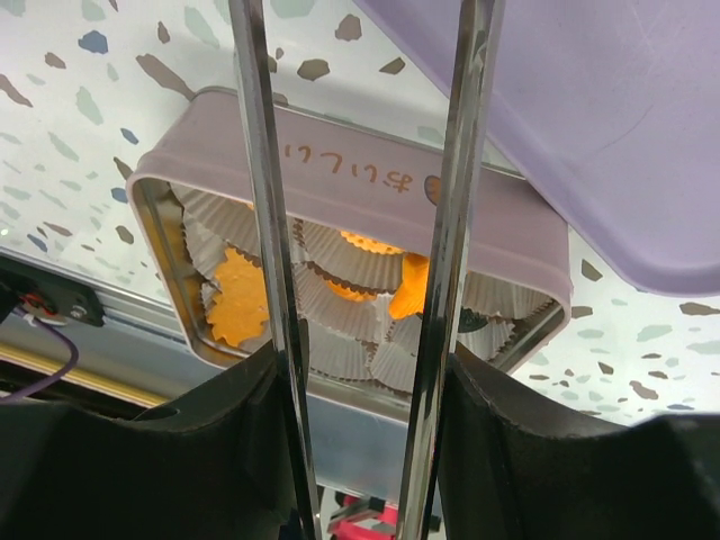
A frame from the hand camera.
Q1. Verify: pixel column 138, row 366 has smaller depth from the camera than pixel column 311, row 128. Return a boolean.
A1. false

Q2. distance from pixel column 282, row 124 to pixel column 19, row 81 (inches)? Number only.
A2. 5.7

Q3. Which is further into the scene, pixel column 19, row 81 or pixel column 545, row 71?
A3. pixel column 19, row 81

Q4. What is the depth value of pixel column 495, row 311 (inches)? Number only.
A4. 8.7

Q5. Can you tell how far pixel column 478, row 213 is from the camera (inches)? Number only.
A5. 6.8

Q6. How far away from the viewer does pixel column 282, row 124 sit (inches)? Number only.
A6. 7.2

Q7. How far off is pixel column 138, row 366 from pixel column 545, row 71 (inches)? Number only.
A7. 21.2

